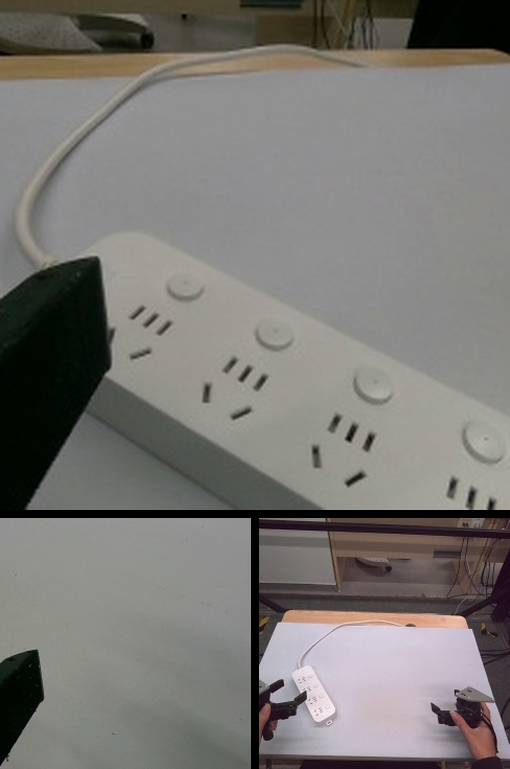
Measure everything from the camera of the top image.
The depth of the strip at [310, 387] is 0.180 metres.
The additional distance from the camera to pixel [15, 110], beyond pixel [292, 385], is 0.173 metres.
Of pixel [271, 359] and pixel [204, 112], the camera is farther from pixel [204, 112].
Pixel [501, 145] sits 0.422 metres from the camera.
Pixel [273, 453] appears at a camera distance of 0.161 metres.
The direct distance between pixel [501, 145] and pixel [15, 110] works out to 0.383 metres.
